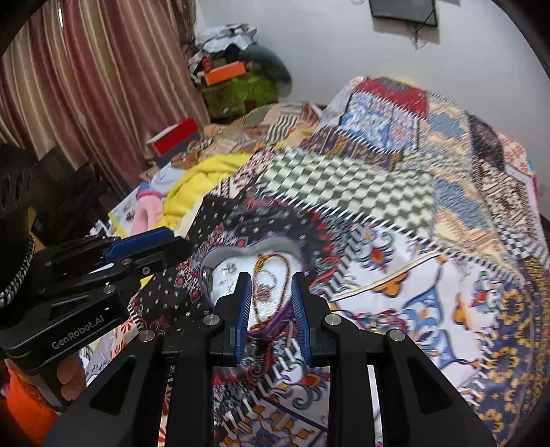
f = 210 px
Query: Tell me how far into the scene the spot at pixel (x=90, y=261) sits, measured from the camera.
[A] 11.4 centimetres [B] 6.5 centimetres
Result: [A]
Query: Give me the range from the camera to the spot at pixel (x=137, y=165).
[A] 564.7 centimetres [B] 138.5 centimetres [C] 1140.4 centimetres [D] 279.6 centimetres
Result: [B]
Query: distance camera the spot at pixel (x=217, y=361)
[A] 6.4 centimetres [B] 2.9 centimetres [C] 0.6 centimetres [D] 1.3 centimetres
Result: [A]
Query: Depth to the spot at pixel (x=399, y=105), please.
[A] 94.8 centimetres [B] 65.6 centimetres [C] 31.4 centimetres [D] 45.3 centimetres
Result: [D]
Query: distance from the spot at pixel (x=393, y=228) to the spot at pixel (x=90, y=261)?
[A] 5.8 centimetres [B] 27.6 centimetres [C] 12.7 centimetres [D] 2.7 centimetres
Result: [B]
Query: Roughly how much farther back than the spot at pixel (x=220, y=142) is the spot at pixel (x=129, y=179)?
[A] 117.4 centimetres [B] 29.7 centimetres [C] 59.1 centimetres
Result: [C]
Query: What's the range from the camera to the spot at pixel (x=393, y=228)?
[A] 19.6 centimetres [B] 12.3 centimetres
Result: [A]
Query: Give me the direct distance from the spot at pixel (x=217, y=361) to the spot at pixel (x=220, y=142).
[A] 84.4 centimetres [B] 618.4 centimetres [C] 318.3 centimetres [D] 163.9 centimetres
Result: [A]
